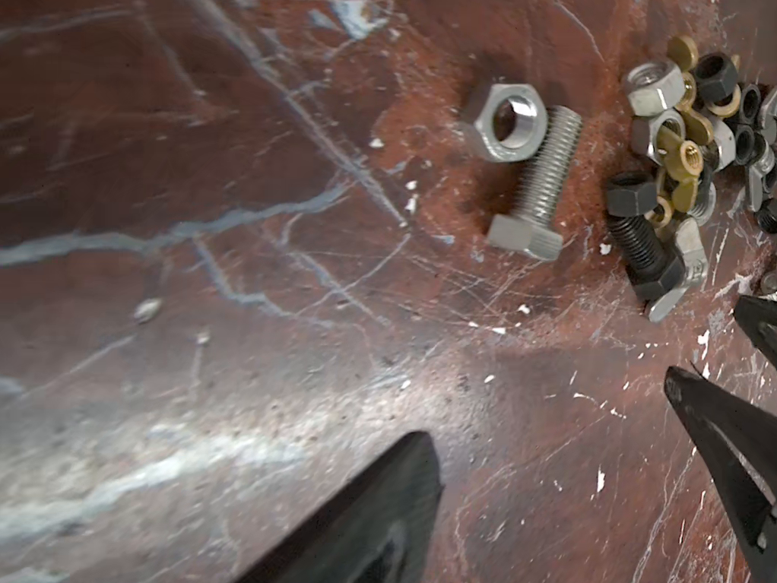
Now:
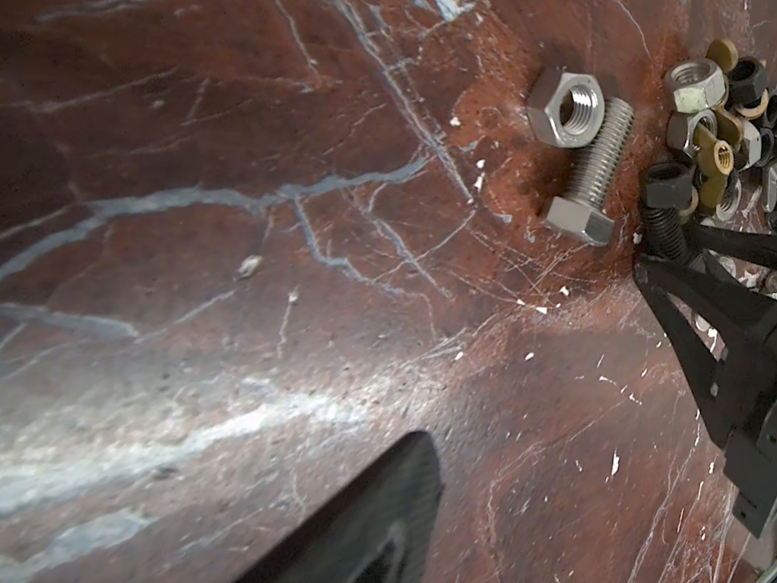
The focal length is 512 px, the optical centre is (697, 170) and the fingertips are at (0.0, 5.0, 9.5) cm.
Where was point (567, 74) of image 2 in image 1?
[499, 86]
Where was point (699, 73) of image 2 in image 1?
[656, 73]
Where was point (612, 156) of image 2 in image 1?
[559, 168]
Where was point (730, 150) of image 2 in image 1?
[697, 149]
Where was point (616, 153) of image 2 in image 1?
[565, 165]
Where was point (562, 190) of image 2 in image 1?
[508, 207]
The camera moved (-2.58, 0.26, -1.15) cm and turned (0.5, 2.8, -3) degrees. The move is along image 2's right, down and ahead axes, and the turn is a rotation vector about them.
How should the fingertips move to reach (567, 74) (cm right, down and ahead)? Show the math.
Match in image 1: (499, 86)
Lens distortion: small
Without the rotation = (499, 86) rotated by (-0.5, -2.8, 3) degrees = (475, 78)
Parallax in x = 475 - 567 = -92 px
Pixels from centre = 475 - 697 = -222 px
Depth = (focal length * move right - pixels from centre * move ahead) / parallax = (512 * (-2.58) - (-222) * (-1.15)) / (-92) = (-1320.96 - 255.3) / (-92) = -1576.26 / (-92) = 17.1 cm
Right of the camera: about -4.4 cm
Down from the camera: about -3.0 cm
From the fingertips = (right, down, depth) - fingertips = (-4.4, -3.0, 17.1) - (0.0, 5.0, 9.5) = (-4.4, -8.0, 7.6) cm
Is that point where the fingertips would close? no
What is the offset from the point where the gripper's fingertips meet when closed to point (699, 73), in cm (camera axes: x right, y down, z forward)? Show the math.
Match in image 1: (656, 73)
Lens distortion: small
Without the rotation = (656, 73) rotated by (-0.5, -2.8, 3) degrees = (636, 74)
Parallax in x = 636 - 699 = -63 px
Pixels from centre = 636 - 697 = -61 px
Depth = (focal length * move right - pixels from centre * move ahead) / parallax = (512 * (-2.58) - (-61) * (-1.15)) / (-63) = (-1320.96 - 70.15) / (-63) = -1391.11 / (-63) = 22.1 cm
Right of the camera: about 0.1 cm
Down from the camera: about -3.9 cm
From the fingertips = (right, down, depth) - fingertips = (0.1, -3.9, 22.1) - (0.0, 5.0, 9.5) = (0.1, -8.9, 12.6) cm
Is that point where the fingertips would close? no
